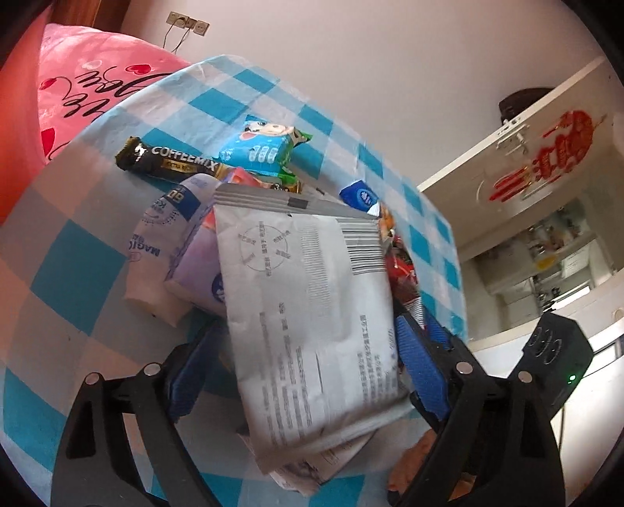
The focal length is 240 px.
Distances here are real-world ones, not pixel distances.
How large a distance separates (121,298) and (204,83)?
0.261m

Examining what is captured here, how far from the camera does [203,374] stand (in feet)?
0.277

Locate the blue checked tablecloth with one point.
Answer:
(78, 250)

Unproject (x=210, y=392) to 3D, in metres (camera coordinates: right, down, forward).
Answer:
(-0.058, 0.082, 0.117)

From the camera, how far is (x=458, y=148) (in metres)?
1.160

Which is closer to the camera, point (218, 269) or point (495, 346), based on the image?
point (218, 269)

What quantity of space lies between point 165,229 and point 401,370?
0.151m

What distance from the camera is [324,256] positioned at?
0.352 ft

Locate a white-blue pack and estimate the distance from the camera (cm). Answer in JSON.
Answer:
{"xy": [164, 238], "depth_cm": 11.9}

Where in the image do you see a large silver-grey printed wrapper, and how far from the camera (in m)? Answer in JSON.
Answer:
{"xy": [312, 304], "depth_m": 0.100}

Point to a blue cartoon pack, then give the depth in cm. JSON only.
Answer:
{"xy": [265, 146], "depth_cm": 17.2}

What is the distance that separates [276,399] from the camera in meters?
0.084

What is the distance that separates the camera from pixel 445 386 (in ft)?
0.204

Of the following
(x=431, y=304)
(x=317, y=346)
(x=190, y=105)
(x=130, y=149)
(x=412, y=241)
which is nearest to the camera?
(x=317, y=346)

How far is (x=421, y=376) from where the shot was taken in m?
0.078

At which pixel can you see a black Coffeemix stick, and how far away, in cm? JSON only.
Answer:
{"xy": [168, 162], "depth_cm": 14.0}

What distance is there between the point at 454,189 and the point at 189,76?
47.38 inches

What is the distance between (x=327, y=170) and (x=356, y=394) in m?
0.245

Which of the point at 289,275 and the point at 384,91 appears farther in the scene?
the point at 384,91

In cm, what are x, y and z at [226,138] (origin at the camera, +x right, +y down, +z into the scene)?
(-8.0, -11.3, 20.3)

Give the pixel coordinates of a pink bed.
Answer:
(78, 94)

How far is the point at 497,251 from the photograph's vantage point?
2825 millimetres

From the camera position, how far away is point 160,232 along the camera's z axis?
4.69 inches
